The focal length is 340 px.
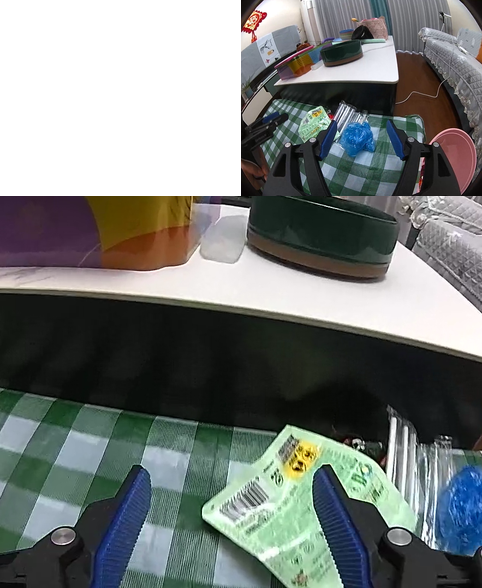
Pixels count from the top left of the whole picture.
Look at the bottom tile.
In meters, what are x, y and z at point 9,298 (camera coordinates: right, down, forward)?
(-0.166, -0.067, 0.193)

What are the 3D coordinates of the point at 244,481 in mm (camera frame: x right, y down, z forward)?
(2, 52, 193)

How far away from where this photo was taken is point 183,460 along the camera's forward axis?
8.82 inches

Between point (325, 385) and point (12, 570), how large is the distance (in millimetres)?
206

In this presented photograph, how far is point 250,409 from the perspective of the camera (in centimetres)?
24.2

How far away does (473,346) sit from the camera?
0.210m

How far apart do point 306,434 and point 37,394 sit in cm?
22.1

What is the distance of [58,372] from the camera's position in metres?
0.232

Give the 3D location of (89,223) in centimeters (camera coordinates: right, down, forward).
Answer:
(-10.4, -11.7, 19.5)

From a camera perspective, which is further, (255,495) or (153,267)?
(153,267)

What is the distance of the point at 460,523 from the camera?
17.3 cm

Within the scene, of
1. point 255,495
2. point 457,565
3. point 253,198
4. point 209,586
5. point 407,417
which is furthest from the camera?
point 253,198

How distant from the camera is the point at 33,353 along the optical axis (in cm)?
22.3

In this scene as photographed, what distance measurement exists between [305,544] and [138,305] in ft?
0.551

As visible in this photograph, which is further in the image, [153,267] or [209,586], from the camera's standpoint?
[153,267]

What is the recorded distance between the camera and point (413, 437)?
237mm

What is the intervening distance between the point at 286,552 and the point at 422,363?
0.151 m

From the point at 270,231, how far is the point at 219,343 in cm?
11.8

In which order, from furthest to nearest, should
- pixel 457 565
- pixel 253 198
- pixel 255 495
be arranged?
pixel 253 198 > pixel 255 495 > pixel 457 565

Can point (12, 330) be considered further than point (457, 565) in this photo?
Yes

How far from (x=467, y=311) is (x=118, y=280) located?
0.316 meters

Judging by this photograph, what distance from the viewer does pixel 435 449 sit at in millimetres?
235

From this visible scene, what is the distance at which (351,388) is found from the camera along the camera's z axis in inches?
8.82
